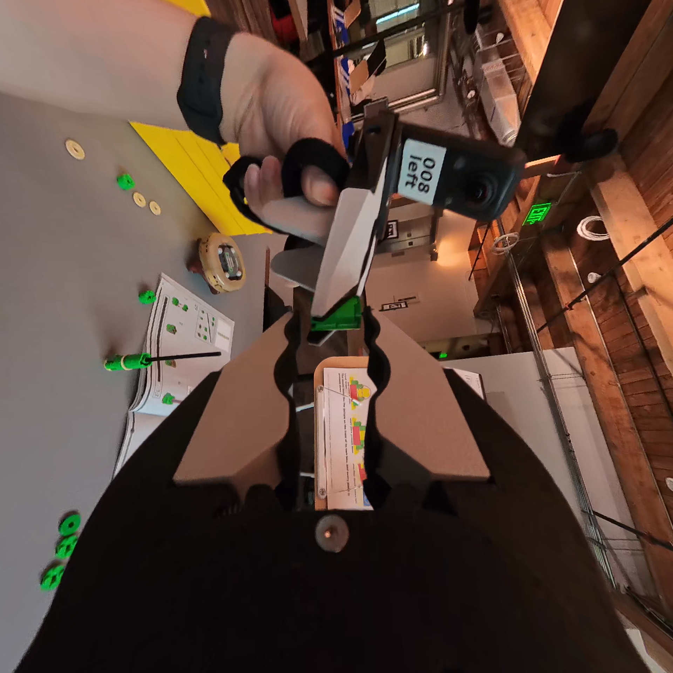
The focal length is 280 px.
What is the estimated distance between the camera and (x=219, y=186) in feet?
1.51

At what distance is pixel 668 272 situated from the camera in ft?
8.28

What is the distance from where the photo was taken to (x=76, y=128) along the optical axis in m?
0.31

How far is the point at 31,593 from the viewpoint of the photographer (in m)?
0.23

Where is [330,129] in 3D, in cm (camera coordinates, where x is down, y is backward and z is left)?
(-12.1, -16.6, 0.3)

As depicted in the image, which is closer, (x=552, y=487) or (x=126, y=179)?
(x=552, y=487)

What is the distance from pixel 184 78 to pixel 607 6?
3386 mm

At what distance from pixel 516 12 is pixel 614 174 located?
3.09m

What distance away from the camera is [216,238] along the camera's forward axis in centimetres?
45.6

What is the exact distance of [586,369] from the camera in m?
3.55

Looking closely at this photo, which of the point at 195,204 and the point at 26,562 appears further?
the point at 195,204

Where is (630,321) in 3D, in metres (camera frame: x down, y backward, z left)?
(-0.161, -3.131, -3.255)

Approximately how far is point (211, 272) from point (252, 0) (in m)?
4.06

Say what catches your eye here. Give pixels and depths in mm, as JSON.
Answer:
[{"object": "black axle", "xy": [185, 355], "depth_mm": 295}, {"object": "open instruction booklet", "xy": [189, 335], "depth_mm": 438}, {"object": "tan wheel", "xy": [222, 267], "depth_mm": 467}, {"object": "table", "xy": [54, 255], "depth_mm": 278}]

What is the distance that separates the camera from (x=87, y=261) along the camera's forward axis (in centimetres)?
30.7

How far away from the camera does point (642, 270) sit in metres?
2.59

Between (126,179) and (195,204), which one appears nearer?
(126,179)

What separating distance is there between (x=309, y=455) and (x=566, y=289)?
4157 mm
